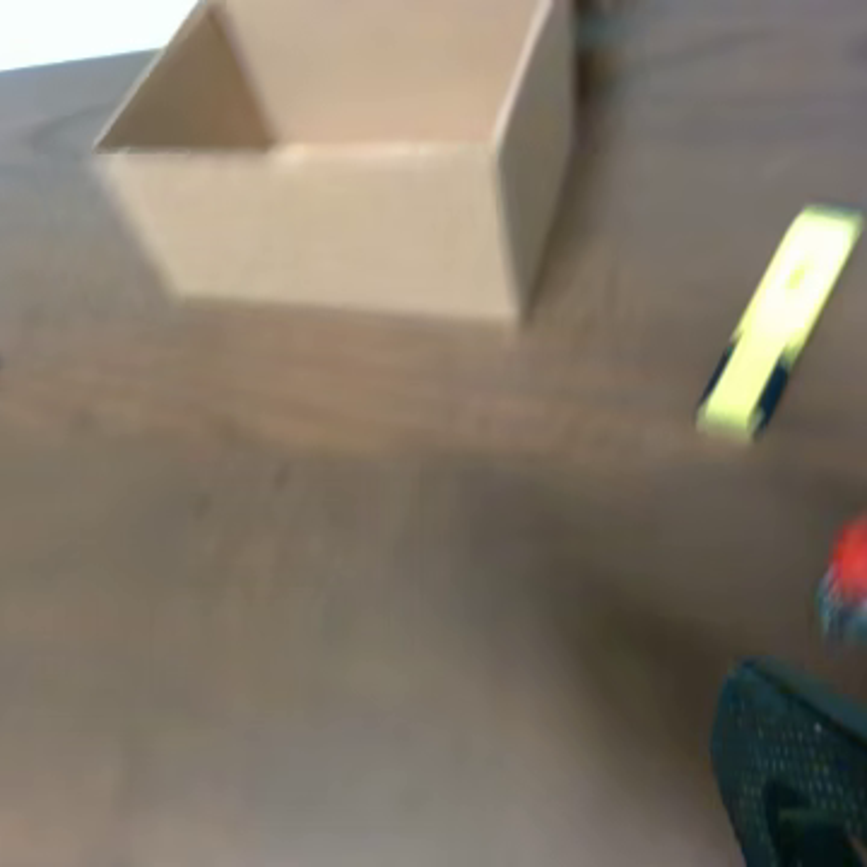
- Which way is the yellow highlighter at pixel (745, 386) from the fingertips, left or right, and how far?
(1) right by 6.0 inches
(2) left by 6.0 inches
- 1
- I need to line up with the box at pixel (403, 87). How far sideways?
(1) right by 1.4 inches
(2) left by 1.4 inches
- 1
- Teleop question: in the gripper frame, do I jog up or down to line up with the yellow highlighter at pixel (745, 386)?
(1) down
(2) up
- 1
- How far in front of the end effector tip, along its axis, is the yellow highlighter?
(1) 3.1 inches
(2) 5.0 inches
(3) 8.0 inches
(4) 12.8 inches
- 3
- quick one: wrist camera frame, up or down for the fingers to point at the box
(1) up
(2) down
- 1
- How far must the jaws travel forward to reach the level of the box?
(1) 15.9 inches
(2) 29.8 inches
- 1
